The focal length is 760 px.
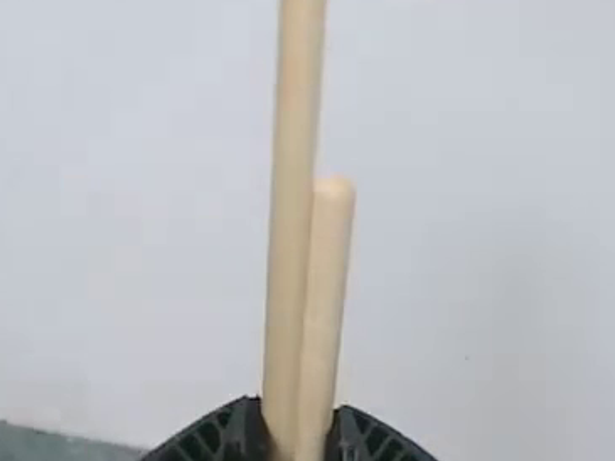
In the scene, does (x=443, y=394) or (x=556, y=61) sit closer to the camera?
(x=556, y=61)

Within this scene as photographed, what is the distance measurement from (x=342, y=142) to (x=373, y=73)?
4.0 centimetres

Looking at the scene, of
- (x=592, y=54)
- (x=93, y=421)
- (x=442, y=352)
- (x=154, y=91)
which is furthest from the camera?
(x=93, y=421)

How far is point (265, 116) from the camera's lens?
15.72 inches

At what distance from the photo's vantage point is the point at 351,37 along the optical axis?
0.371 meters

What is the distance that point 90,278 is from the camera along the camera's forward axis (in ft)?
1.537

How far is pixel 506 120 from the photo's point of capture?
0.380 m

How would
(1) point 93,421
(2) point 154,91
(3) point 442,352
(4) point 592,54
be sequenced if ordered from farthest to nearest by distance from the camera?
(1) point 93,421 → (3) point 442,352 → (2) point 154,91 → (4) point 592,54

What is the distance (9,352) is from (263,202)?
0.210 metres

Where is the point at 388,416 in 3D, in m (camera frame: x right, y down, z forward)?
(0.053, 0.122, 0.489)

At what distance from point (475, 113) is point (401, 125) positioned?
0.123 ft

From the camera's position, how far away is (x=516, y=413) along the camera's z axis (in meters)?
0.474

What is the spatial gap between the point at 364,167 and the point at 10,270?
229 mm

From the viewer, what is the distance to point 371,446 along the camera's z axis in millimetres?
115

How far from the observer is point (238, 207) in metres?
0.429

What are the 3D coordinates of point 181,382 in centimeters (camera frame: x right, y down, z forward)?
(-8.3, 10.0, 49.9)

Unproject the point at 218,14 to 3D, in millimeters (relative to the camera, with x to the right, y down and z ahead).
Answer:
(-43, -104, 376)

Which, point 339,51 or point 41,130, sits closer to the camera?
point 339,51

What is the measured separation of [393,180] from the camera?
0.407 metres

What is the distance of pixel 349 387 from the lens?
48.2cm

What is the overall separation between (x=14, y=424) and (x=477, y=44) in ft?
1.302

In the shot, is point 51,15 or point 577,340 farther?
point 577,340

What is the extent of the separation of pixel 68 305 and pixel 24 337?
0.044 m
